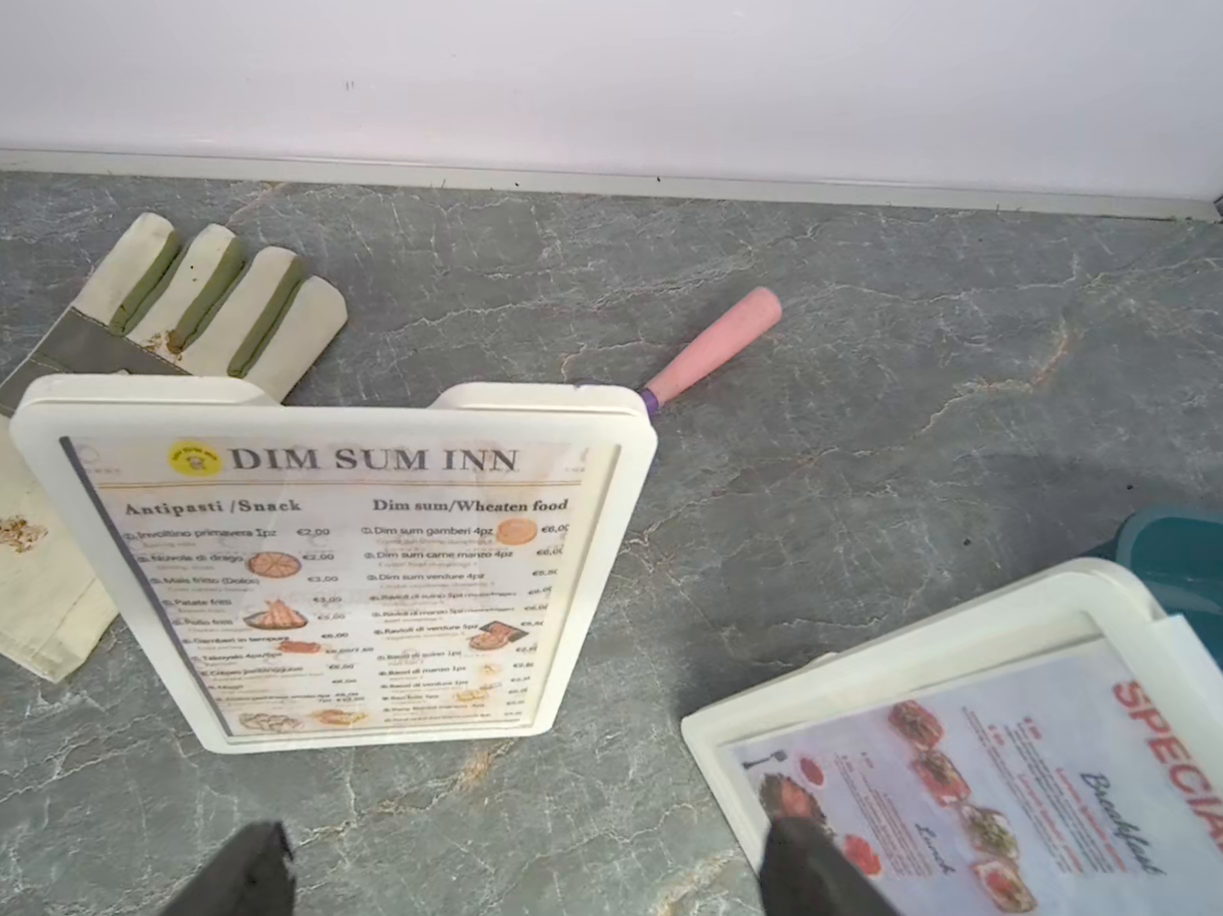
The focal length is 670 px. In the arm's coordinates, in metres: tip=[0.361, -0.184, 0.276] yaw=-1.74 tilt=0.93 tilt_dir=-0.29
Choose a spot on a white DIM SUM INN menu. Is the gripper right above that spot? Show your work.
White DIM SUM INN menu: pixel (354, 578)
Where the gripper would land: (429, 836)
Offset right in the image ≈ -0.035 m
Offset up in the image ≈ 0.075 m
Image right, in the arm's axes = (cos(yaw), sin(yaw)) = (cos(-1.74), sin(-1.74)) = (-0.168, -0.986)
Image up, in the arm's axes = (-sin(yaw), cos(yaw)) = (0.986, -0.168)
Move = offset right × image right + offset up × image up = -0.035 × (-0.168, -0.986) + 0.075 × (0.986, -0.168) = (0.080, 0.022) m
New position = tip + move = (0.361, -0.184) + (0.080, 0.022) = (0.441, -0.162) m
Distance to move = √(0.080² + 0.022²) = 0.083 m
Lined up (within 0.02 m)? 0.083 ≥ 0.02, so no
